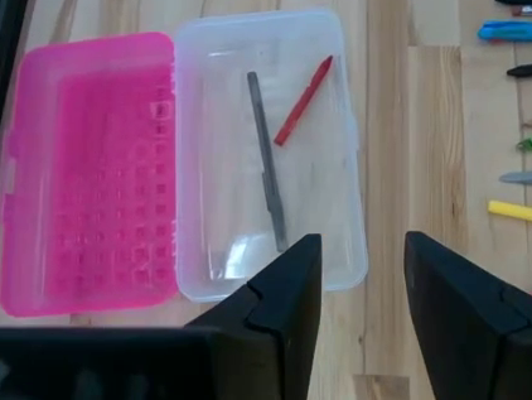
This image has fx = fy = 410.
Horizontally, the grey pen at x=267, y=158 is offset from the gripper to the left.
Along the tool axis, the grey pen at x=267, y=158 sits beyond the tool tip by 0.222 m.
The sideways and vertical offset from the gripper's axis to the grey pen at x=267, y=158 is 0.060 m left and 0.040 m down.
